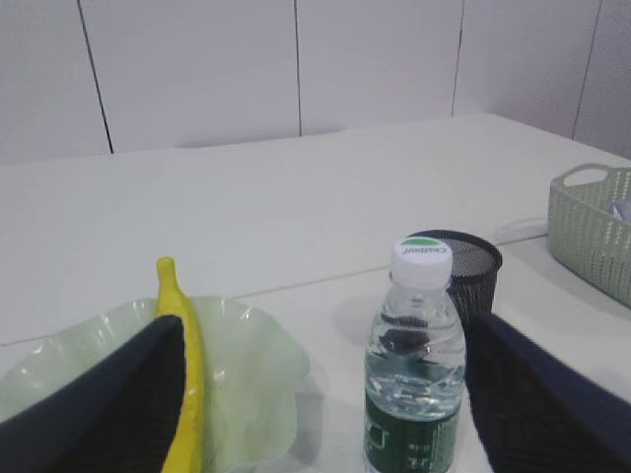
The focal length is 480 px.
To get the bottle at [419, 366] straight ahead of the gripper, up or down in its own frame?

down

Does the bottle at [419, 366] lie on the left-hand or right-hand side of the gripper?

right

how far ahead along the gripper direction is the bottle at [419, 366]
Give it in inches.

approx. 4.7 in

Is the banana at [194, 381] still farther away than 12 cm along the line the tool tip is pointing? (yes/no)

yes

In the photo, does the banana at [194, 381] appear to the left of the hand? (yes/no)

yes

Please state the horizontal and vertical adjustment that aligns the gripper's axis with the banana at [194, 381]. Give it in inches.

left: 3.7 in and down: 6.7 in

